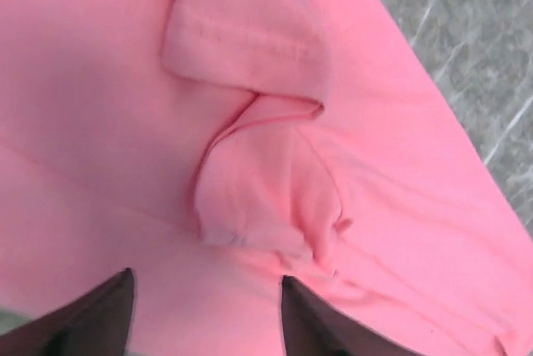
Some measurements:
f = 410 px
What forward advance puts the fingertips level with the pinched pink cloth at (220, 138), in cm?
6.9 centimetres
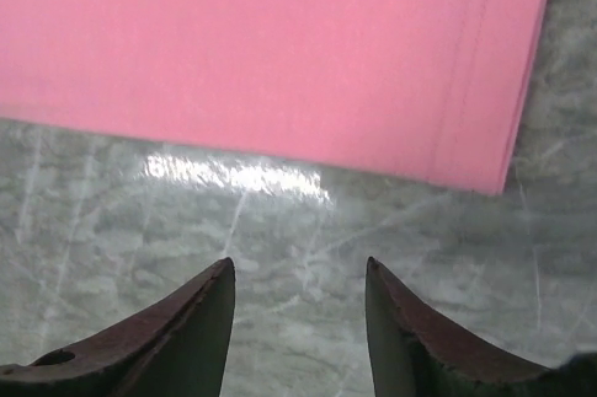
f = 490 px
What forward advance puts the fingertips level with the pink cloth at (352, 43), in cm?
7.4 centimetres
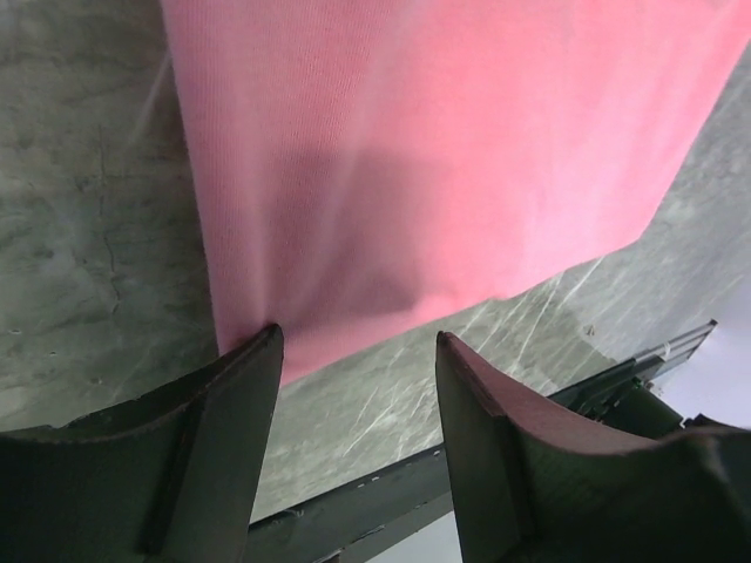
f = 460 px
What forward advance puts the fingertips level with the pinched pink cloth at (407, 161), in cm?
3.4 centimetres
